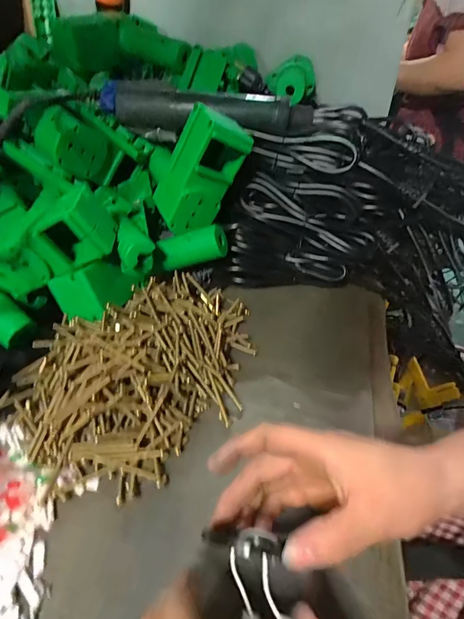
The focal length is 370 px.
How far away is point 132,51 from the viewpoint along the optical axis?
476 millimetres

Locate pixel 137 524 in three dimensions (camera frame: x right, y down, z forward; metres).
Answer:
(-0.067, 0.153, 0.261)

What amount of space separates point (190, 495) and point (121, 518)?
0.167ft

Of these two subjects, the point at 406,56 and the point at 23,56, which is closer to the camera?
the point at 23,56

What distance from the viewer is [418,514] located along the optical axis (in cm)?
20.3

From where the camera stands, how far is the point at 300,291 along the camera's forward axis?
0.436 m

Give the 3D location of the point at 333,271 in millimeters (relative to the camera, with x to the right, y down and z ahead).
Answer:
(114, -42, 414)

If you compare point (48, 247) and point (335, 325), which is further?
point (335, 325)

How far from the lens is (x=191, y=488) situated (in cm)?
28.2

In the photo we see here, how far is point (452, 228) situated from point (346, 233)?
132 mm

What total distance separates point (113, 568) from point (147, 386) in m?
0.124

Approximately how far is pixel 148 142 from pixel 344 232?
0.241 metres

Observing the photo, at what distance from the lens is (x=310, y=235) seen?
399 mm

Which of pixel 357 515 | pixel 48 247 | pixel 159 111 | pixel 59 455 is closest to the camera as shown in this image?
pixel 357 515

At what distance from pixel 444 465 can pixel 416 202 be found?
25.8 cm

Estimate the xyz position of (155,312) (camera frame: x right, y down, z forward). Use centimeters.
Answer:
(-7.6, 0.3, 36.5)

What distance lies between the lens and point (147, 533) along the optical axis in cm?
25.8

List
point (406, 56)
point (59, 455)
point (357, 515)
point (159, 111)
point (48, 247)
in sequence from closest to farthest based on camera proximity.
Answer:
point (357, 515), point (59, 455), point (48, 247), point (159, 111), point (406, 56)

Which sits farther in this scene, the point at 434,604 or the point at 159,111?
the point at 159,111

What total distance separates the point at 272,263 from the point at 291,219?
0.052 meters

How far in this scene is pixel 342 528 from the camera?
0.621 ft

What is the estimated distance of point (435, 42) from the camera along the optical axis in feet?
2.907

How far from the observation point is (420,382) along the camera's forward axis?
1061mm
